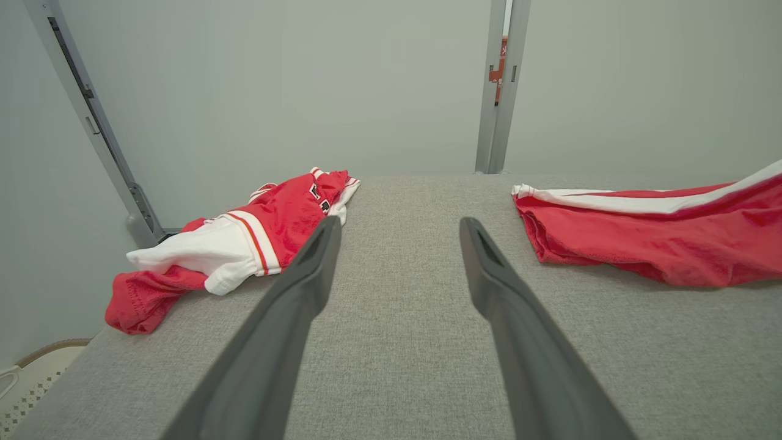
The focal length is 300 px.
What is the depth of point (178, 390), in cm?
20.3
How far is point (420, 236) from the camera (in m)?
0.33
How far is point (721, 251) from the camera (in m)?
0.24
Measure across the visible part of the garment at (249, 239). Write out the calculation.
Actual size ≈ 30.0 cm
Opposite edges: (106, 311), (358, 186)
Size in pixels = √((358 − 106)² + (311 − 186)²) = 281 px
